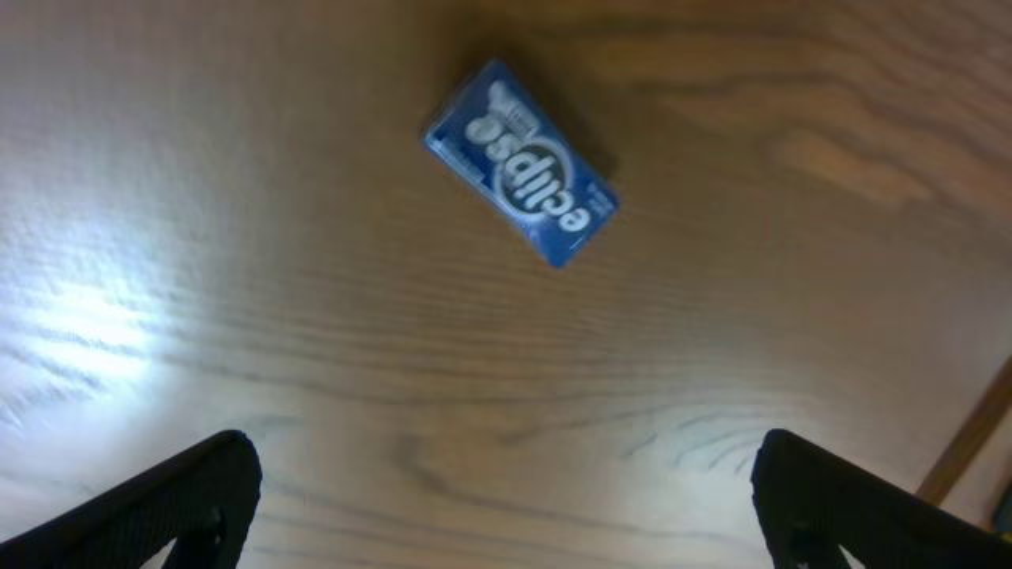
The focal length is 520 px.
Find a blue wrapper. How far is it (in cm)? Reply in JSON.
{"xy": [494, 136], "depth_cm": 18.3}
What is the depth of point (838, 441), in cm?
33.5
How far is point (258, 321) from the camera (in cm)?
20.6
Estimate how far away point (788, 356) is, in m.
0.295
